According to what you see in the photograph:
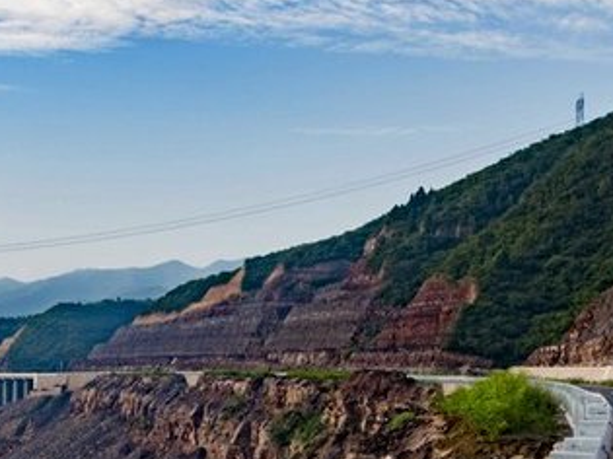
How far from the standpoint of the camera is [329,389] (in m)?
48.7

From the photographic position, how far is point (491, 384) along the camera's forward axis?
20488mm

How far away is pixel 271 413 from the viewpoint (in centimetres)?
5307

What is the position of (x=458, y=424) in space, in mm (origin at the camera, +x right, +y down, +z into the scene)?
(3160, 4067, 20923)

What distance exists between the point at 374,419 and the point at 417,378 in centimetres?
1443

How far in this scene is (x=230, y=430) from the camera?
57.1m

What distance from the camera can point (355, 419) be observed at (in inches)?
1520

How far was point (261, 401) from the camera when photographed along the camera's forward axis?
189ft

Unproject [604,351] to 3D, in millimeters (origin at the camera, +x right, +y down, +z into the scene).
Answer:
(20188, 8227, 67967)

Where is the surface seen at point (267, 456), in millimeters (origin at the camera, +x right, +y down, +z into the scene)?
(-1769, 10449, 46763)

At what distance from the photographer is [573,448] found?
10388 mm

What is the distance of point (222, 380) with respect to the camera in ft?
234

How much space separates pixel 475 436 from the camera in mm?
18738
